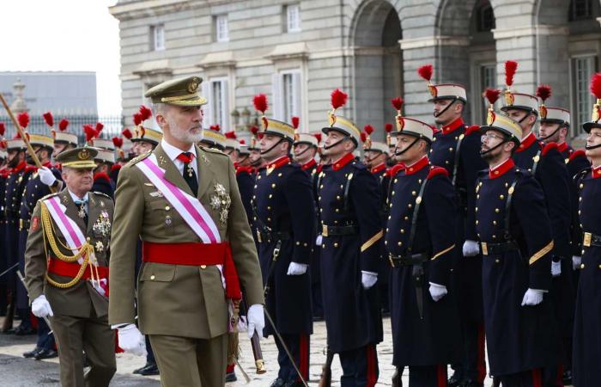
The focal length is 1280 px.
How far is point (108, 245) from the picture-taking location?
9.27 meters

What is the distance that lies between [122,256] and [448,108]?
4411 mm

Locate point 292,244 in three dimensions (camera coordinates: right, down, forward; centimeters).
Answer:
(-7, 41, 1019)

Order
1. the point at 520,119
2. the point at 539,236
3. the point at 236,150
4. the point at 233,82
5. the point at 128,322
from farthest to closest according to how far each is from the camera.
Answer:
1. the point at 233,82
2. the point at 236,150
3. the point at 520,119
4. the point at 539,236
5. the point at 128,322

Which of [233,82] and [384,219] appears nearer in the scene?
[384,219]

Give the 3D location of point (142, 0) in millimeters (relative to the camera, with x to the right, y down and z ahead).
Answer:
(-5590, -6840, 45312)

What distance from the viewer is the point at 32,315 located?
13.8 m

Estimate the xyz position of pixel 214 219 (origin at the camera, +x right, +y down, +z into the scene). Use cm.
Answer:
(-45, 14, 659)

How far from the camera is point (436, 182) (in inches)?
344

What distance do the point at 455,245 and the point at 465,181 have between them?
1.36 meters

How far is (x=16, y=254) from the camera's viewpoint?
575 inches

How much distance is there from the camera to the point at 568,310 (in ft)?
30.9

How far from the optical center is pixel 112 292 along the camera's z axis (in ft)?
21.4

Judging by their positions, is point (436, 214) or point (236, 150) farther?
point (236, 150)

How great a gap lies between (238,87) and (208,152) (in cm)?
3478

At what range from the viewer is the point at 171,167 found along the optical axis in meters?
6.61

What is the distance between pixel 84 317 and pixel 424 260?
239 centimetres

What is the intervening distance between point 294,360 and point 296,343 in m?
0.15

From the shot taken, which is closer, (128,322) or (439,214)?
(128,322)

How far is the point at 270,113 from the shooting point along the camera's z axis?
40.5 m

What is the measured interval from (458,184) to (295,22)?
29.6m

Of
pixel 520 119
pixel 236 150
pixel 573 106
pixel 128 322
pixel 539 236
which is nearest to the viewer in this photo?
pixel 128 322

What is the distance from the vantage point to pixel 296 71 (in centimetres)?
3888
